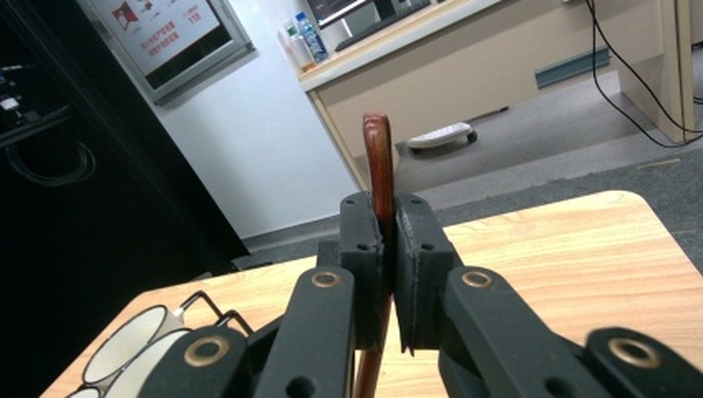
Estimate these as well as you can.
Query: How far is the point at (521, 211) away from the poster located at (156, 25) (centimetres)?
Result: About 163.1 cm
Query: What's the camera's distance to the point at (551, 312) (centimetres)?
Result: About 27.2 cm
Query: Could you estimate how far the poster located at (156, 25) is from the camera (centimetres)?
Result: About 146.8 cm
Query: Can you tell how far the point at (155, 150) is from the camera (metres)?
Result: About 1.498 m
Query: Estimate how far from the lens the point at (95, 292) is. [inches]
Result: About 54.2 in
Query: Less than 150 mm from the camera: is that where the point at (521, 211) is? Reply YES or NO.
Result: NO
